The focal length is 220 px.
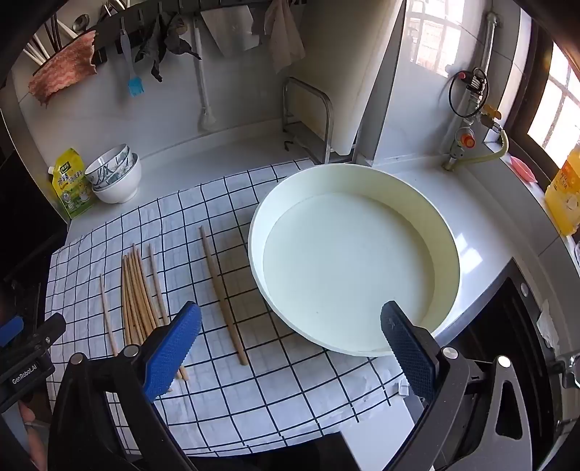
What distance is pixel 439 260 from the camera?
0.30m

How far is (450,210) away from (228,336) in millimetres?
509

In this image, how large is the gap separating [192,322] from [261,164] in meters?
0.44

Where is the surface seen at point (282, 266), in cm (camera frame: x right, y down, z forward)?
(-1.2, 2.6, 30.4)

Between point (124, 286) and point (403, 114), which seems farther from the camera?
point (403, 114)

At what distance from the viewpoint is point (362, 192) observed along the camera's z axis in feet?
1.24

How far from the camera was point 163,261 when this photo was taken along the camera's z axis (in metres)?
0.33

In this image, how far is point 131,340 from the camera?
0.25m

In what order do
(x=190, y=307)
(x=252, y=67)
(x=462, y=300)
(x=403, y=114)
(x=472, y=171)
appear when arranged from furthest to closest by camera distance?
(x=472, y=171) → (x=252, y=67) → (x=403, y=114) → (x=462, y=300) → (x=190, y=307)

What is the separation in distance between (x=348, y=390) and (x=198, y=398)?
19.1 cm

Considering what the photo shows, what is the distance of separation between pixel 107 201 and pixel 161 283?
0.885 feet

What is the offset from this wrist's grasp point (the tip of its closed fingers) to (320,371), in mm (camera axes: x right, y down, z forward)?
(36, 118, 118)

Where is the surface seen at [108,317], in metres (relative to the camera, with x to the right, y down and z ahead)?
(-0.307, 0.118, 0.267)

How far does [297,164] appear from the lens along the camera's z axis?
42.0 cm

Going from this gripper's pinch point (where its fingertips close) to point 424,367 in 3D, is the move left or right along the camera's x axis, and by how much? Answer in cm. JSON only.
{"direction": "right", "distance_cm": 4.6}

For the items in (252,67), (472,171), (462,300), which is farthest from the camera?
(472,171)

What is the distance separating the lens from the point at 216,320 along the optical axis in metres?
0.28

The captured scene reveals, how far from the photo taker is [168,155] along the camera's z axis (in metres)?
0.48

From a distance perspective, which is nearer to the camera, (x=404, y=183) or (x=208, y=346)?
(x=208, y=346)

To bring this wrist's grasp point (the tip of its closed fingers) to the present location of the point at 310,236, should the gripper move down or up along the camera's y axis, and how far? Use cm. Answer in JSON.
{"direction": "up", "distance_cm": 5.3}

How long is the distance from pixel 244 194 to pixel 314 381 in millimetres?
335

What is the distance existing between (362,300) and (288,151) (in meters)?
0.39

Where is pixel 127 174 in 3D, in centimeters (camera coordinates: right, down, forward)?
(-34.2, -15.2, 35.7)

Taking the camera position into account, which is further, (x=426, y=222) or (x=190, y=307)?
(x=426, y=222)

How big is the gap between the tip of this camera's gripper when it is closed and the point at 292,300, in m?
0.15

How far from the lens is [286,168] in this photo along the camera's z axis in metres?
0.41

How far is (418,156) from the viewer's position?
453 mm
